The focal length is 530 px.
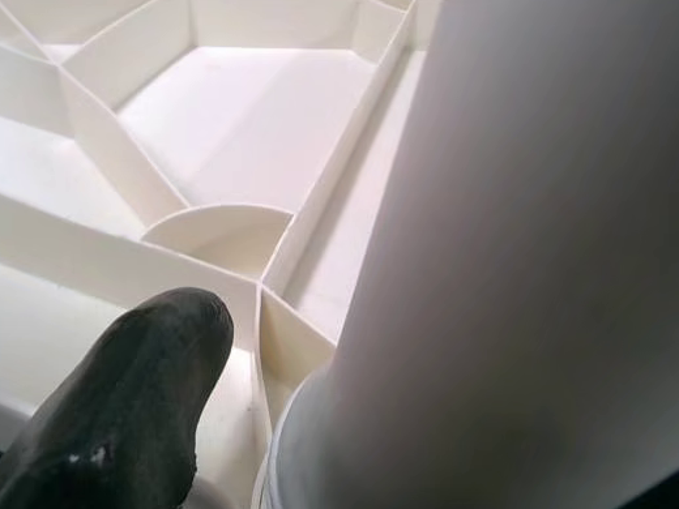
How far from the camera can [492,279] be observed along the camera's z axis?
0.059m

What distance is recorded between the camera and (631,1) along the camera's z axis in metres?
0.034

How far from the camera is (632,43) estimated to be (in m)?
0.034

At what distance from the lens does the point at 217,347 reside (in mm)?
83

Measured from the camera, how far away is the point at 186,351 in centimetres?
7.3

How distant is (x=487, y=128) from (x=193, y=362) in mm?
52

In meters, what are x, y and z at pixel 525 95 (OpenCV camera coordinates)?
(0.014, -0.012, 0.039)

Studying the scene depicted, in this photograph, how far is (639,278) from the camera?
2.25 inches

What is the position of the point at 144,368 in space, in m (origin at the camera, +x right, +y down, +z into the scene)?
(-0.024, 0.014, 0.066)

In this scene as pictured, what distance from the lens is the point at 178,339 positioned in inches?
2.87

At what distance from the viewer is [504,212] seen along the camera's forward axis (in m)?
0.055

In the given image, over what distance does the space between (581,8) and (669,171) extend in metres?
0.019

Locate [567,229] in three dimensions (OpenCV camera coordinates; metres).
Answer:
(0.023, -0.003, 0.054)

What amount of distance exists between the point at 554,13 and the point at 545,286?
3.1 centimetres

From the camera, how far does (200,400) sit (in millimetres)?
77

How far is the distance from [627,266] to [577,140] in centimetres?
2.4
